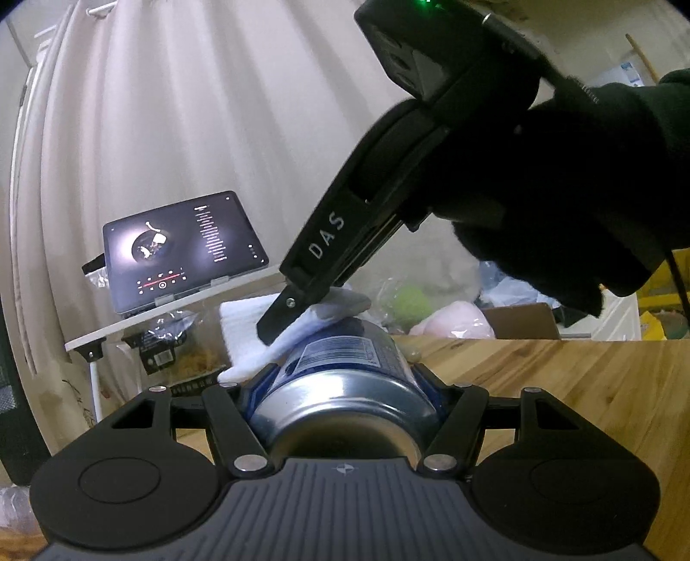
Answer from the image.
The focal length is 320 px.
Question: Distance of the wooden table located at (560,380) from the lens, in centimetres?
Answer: 25.3 cm.

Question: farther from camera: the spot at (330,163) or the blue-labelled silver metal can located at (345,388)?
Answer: The spot at (330,163).

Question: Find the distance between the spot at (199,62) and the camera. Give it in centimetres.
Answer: 73.1 cm.

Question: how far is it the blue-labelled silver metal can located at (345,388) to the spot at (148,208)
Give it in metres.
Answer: 0.806 m.

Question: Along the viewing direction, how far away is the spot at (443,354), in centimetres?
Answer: 47.7 cm.

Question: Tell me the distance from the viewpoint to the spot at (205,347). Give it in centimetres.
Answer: 71.8 cm.

